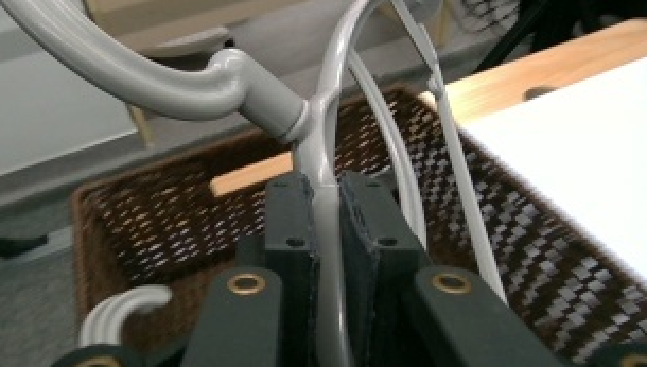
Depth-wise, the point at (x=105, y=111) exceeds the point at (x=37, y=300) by 10.3 in.
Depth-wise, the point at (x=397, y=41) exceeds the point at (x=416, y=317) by 71.1 in.
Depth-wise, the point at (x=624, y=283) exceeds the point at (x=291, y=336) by 6.4 in.
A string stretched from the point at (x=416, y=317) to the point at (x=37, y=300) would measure 49.9 in.
